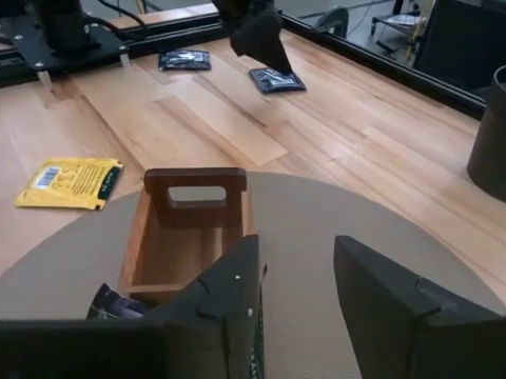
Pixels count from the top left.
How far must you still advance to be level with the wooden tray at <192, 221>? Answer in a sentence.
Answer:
Along the gripper's pointing direction, the wooden tray lies ahead of the fingertips by 14.1 cm.
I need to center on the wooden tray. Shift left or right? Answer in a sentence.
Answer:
From the hand's current position, the wooden tray is to the left.
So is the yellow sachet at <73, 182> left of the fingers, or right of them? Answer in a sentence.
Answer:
From the hand's current position, the yellow sachet at <73, 182> is to the left.
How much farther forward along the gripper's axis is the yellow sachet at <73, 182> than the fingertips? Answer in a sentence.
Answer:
Only counting the approach direction, the yellow sachet at <73, 182> is forward of the fingertip plane by 19.2 cm.
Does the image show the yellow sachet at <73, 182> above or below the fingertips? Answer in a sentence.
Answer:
The yellow sachet at <73, 182> appears above the fingertips in the image.
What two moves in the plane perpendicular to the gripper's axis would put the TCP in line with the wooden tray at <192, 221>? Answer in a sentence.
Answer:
In the end effector's frame, pointing the fingers straight at the wooden tray at <192, 221> calls for a shift of 6.8 cm to the left and 5.8 cm down.
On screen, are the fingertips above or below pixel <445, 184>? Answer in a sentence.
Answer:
The fingertips appear below pixel <445, 184> in the 2D image.
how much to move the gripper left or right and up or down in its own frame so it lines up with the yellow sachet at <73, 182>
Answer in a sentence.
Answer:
To center the yellow sachet at <73, 182> on the tool axis, the gripper moves 18.5 cm to the left and 4.4 cm down.
